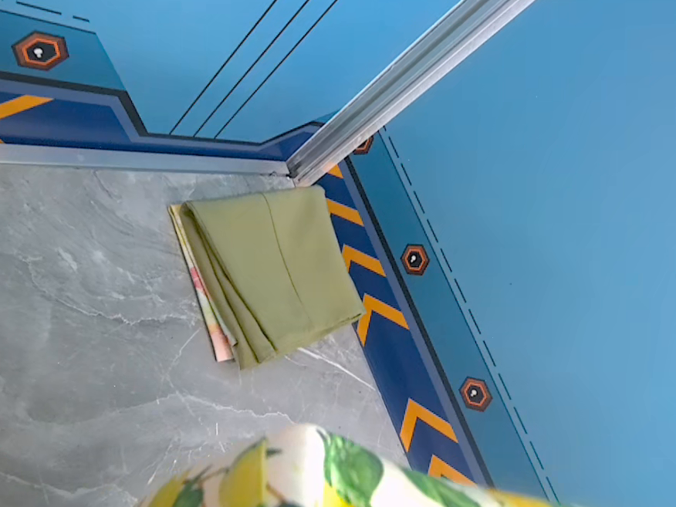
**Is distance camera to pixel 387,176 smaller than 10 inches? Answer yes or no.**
no

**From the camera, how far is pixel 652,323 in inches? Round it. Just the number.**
24

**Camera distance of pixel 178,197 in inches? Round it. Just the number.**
25

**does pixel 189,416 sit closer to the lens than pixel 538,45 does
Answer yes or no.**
yes

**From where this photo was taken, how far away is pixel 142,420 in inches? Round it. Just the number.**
19

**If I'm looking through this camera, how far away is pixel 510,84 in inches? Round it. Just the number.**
27

